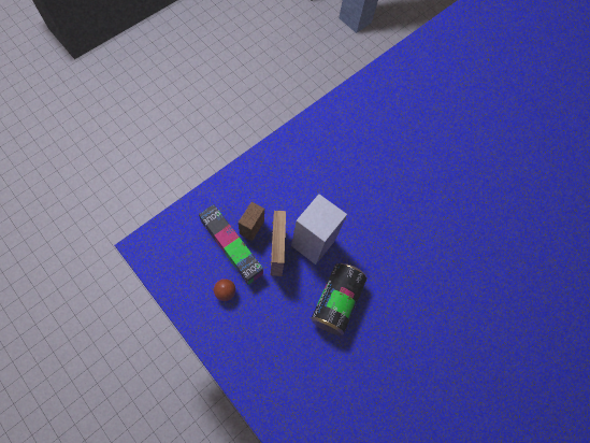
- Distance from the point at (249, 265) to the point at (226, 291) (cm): 6.8
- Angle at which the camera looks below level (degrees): 68
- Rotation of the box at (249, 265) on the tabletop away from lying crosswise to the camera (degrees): 52
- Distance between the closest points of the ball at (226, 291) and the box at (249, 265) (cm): 2.3
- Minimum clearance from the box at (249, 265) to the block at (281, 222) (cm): 1.4
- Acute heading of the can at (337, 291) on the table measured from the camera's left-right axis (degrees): 65
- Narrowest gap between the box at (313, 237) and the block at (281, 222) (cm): 1.7
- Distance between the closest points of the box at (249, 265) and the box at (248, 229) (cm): 1.1
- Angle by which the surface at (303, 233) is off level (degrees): 89
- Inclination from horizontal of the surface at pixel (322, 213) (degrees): 0
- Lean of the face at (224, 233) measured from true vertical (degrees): 90
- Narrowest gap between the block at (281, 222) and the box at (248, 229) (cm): 2.3
